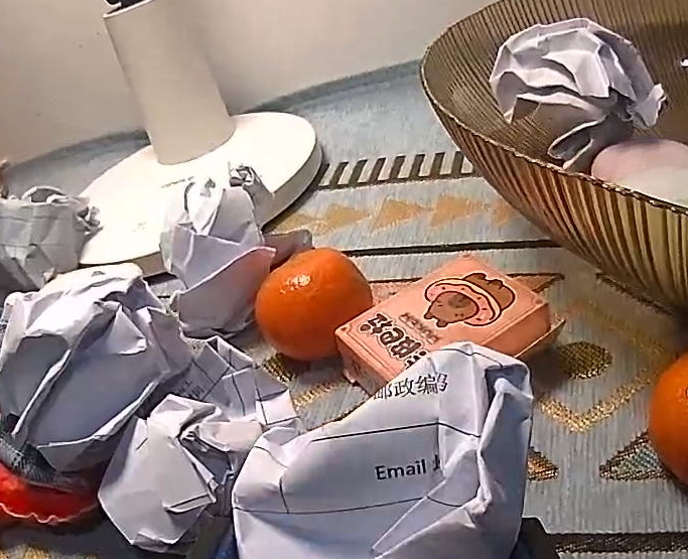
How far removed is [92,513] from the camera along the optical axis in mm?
168

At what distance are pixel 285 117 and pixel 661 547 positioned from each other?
12.26 inches

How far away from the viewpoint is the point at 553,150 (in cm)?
24.6

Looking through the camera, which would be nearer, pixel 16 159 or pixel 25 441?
pixel 25 441

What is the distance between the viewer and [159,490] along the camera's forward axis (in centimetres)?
14.1

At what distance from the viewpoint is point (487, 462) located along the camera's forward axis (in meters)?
0.099

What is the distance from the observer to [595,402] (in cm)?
17.0

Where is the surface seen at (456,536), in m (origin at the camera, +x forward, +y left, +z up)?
(0.097, -0.019, -0.043)

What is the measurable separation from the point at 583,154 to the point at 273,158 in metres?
0.158

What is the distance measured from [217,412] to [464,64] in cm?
17.8

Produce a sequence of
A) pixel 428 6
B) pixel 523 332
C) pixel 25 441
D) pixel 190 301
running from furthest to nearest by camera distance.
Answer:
pixel 428 6 → pixel 190 301 → pixel 523 332 → pixel 25 441

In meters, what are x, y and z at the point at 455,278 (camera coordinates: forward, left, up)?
(0.200, -0.036, 0.001)

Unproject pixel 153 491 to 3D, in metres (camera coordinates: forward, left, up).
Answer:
(0.142, 0.047, -0.051)

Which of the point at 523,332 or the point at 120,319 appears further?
the point at 523,332

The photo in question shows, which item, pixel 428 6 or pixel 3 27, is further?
pixel 3 27

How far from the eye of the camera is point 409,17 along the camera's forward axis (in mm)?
354

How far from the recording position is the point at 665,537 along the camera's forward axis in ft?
0.428

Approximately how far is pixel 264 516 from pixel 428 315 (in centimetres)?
9.4

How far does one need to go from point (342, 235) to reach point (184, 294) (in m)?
0.085

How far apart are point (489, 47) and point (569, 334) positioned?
146 millimetres

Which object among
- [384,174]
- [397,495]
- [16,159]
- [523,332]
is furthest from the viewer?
[16,159]

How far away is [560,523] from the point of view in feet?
0.467

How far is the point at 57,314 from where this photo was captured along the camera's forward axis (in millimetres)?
151
